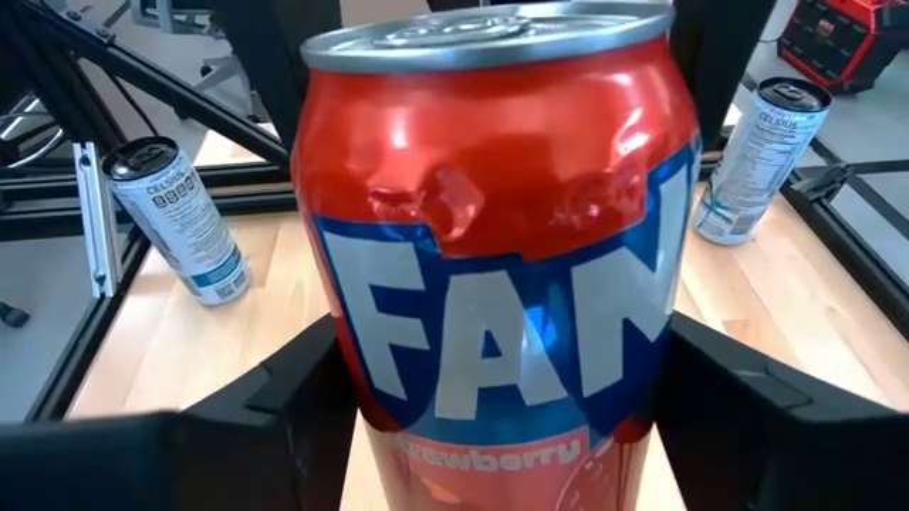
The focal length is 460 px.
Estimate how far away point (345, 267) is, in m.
0.070
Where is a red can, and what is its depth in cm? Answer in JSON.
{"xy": [497, 154], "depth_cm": 5.9}
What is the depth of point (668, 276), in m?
0.075
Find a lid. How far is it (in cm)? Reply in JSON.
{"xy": [793, 94], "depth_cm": 37.8}
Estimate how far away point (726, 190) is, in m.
0.430
